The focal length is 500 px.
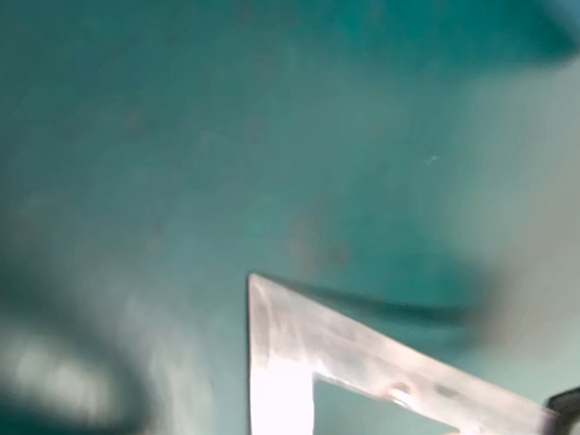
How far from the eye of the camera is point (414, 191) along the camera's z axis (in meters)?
0.14

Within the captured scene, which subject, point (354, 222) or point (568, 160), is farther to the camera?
point (568, 160)

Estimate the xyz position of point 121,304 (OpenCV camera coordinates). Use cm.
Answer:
(-3.1, 1.5, 8.9)

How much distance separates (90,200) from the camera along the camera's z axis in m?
0.08

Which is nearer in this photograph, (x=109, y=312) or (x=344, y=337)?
(x=109, y=312)

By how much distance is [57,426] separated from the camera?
0.274 ft

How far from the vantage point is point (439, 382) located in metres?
0.18

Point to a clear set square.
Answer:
[280,413]

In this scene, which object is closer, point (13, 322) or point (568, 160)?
point (13, 322)

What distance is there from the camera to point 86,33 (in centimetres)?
7.8

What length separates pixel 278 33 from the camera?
0.336 feet

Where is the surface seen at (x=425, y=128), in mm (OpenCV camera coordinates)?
(36, -21, 140)

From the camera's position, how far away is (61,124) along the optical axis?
7.7 centimetres

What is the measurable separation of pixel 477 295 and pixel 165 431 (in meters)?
0.12

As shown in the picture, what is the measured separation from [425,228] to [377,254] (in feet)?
0.07

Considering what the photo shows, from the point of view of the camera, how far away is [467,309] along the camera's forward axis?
18.0 cm

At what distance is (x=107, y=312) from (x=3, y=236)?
0.02m

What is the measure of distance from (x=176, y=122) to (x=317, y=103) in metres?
0.04
